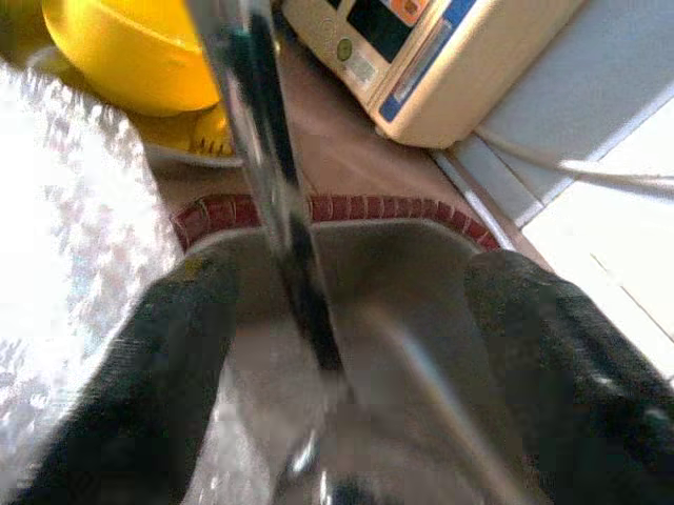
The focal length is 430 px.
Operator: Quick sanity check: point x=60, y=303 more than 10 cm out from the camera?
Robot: Yes
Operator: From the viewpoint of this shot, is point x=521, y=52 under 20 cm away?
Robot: No
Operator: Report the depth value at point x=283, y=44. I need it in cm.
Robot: 44.0 cm
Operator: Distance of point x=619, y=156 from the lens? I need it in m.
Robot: 0.383 m
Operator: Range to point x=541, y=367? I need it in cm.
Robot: 6.8 cm
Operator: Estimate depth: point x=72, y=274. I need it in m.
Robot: 0.130 m
